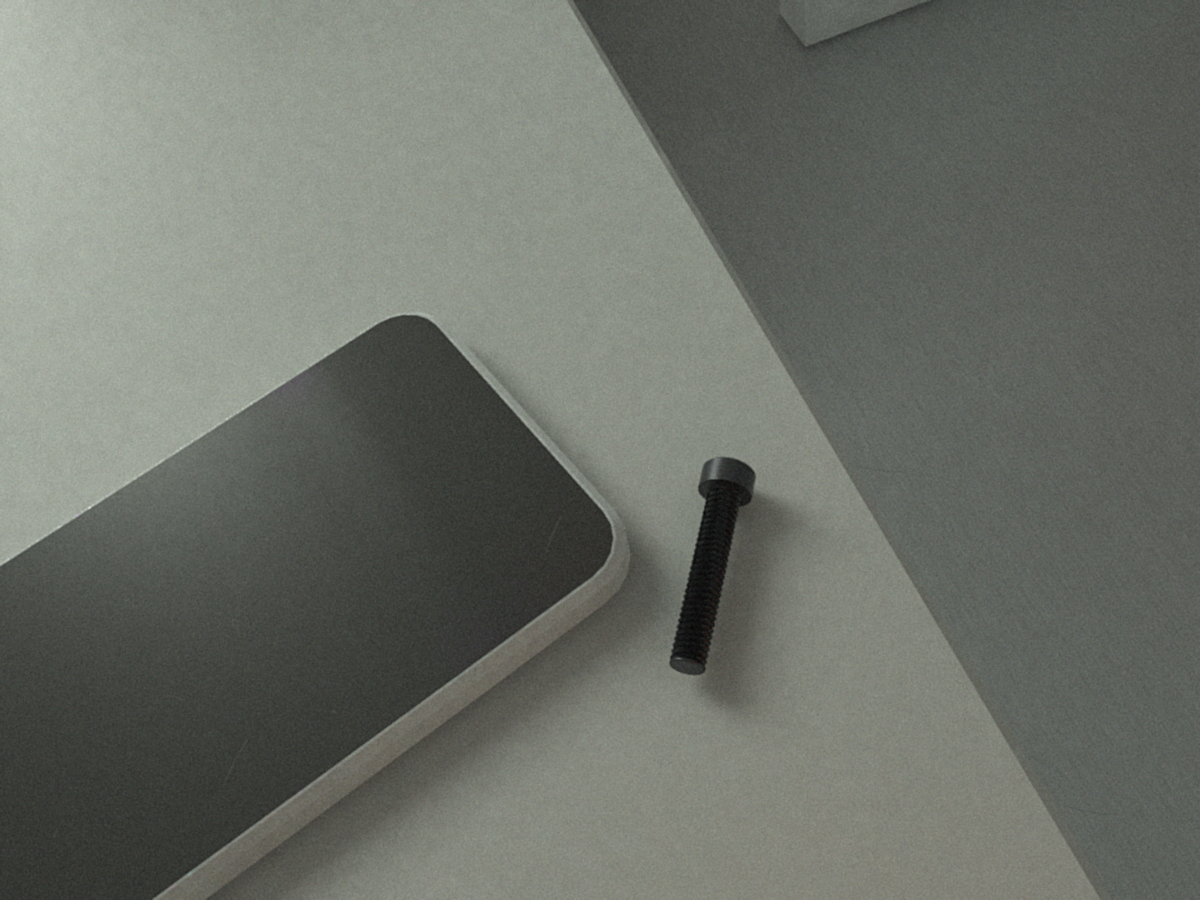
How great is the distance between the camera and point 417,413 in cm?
21.4

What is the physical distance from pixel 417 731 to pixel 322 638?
23mm

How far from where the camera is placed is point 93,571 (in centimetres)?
20.6

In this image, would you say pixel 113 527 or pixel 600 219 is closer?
pixel 113 527

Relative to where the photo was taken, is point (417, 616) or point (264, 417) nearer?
point (417, 616)

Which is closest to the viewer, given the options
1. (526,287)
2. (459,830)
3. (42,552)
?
(459,830)

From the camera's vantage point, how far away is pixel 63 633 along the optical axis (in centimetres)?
20.0

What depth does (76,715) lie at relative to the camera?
0.628 ft

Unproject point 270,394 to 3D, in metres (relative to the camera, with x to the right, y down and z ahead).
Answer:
(-0.062, -0.011, 0.222)

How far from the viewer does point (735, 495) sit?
19.7cm

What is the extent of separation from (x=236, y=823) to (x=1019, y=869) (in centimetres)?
11.4

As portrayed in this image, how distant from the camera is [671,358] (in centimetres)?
22.2

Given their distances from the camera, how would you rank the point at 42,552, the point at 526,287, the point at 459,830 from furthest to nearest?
1. the point at 526,287
2. the point at 42,552
3. the point at 459,830

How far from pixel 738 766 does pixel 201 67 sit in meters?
0.22

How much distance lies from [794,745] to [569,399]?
0.254 feet

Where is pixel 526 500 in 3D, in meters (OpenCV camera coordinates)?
(-0.013, 0.009, 0.200)

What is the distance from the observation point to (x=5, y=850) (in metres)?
0.18

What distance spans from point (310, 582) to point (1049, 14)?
1.69 meters

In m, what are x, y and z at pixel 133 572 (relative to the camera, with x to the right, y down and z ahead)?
(-0.082, 0.021, 0.205)

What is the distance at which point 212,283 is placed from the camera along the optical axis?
0.25 meters

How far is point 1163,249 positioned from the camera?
1374 millimetres

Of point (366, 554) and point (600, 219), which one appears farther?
point (600, 219)

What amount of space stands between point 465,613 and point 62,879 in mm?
72
